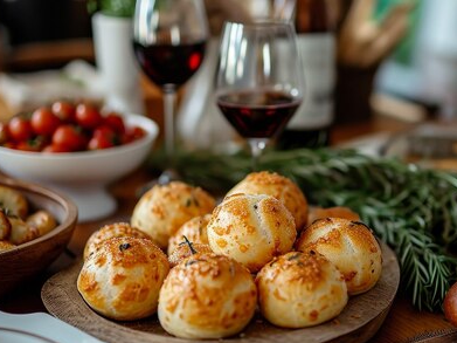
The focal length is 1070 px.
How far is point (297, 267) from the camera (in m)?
0.867
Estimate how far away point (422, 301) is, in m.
0.975
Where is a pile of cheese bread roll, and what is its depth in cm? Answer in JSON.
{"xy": [229, 259], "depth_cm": 87.0}
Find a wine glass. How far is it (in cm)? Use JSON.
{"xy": [258, 80], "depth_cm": 109.0}
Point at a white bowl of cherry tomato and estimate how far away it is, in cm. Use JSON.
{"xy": [73, 151], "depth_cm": 117.1}
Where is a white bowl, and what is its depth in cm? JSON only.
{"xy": [77, 169], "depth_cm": 114.8}
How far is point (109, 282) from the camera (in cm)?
88.1
